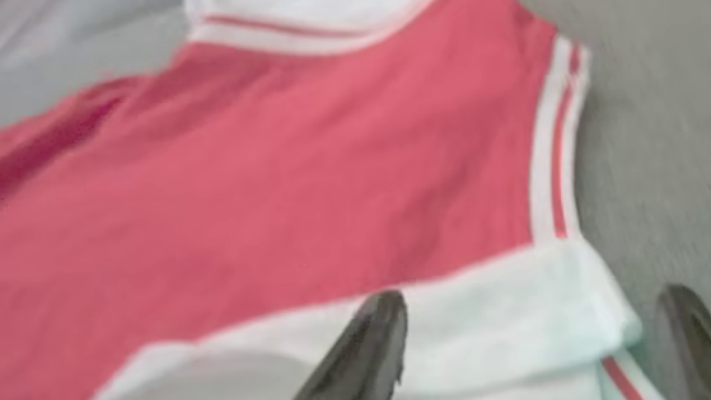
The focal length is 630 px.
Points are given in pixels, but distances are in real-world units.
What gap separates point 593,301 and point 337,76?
0.538 ft

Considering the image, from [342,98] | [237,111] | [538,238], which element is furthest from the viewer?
[237,111]

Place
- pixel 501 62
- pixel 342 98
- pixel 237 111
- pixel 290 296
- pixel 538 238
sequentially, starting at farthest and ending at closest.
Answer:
pixel 237 111, pixel 342 98, pixel 501 62, pixel 290 296, pixel 538 238

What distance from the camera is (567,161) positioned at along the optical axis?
0.634 ft

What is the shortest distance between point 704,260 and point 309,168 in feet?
0.486

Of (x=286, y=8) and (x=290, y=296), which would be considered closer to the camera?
(x=290, y=296)

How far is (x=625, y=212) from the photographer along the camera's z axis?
177 mm

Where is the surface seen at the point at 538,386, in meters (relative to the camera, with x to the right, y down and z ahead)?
(0.043, 0.046, 0.144)

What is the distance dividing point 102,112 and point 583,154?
24.5 centimetres

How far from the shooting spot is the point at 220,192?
0.870ft

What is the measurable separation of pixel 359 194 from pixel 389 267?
0.125ft

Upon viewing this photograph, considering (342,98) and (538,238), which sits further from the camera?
(342,98)

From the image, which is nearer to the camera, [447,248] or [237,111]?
[447,248]

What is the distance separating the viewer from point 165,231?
262 millimetres

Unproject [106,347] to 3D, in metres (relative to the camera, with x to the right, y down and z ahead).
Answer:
(-0.081, 0.050, 0.233)

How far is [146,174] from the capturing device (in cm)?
29.7

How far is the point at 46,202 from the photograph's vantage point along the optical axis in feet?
1.034

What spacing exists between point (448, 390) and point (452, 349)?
0.49 inches

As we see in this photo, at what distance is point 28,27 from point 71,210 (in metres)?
2.120

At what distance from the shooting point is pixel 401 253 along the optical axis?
0.660 feet

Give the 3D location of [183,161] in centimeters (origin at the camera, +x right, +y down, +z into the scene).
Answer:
(-6.9, -1.5, 29.3)

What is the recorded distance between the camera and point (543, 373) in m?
0.145

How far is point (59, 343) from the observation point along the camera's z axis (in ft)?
0.802
